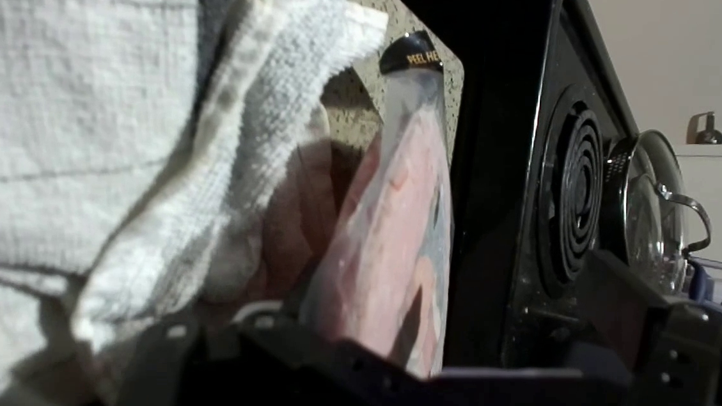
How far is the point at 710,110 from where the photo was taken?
5.832ft

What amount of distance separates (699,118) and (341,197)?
6.748ft

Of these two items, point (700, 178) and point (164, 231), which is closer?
point (164, 231)

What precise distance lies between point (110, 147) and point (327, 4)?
67 mm

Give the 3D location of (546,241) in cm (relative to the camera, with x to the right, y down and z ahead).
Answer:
(14.1, 2.9, 35.6)

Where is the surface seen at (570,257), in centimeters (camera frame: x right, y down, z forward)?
(17.6, 4.6, 39.2)

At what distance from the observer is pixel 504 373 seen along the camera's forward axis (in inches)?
3.81

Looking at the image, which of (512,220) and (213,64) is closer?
(213,64)

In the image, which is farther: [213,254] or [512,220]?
[512,220]

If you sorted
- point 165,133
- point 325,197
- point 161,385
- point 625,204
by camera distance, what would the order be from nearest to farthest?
point 161,385 → point 165,133 → point 325,197 → point 625,204

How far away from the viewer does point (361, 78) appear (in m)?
0.24

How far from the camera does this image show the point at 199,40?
0.360 feet

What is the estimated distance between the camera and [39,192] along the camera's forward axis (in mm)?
103

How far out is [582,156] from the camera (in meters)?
0.41

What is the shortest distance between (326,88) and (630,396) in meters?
0.18

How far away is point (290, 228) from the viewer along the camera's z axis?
0.18 metres

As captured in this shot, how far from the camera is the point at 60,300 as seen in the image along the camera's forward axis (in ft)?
0.41

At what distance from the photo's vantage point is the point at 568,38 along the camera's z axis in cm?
37.7

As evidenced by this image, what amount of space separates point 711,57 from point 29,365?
2.27 metres

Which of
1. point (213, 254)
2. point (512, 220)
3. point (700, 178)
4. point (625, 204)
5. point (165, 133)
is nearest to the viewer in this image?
point (165, 133)

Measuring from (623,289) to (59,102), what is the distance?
149 millimetres

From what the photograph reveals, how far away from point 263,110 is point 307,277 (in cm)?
4.9

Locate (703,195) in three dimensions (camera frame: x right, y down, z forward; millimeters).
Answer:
(1159, -26, 1585)
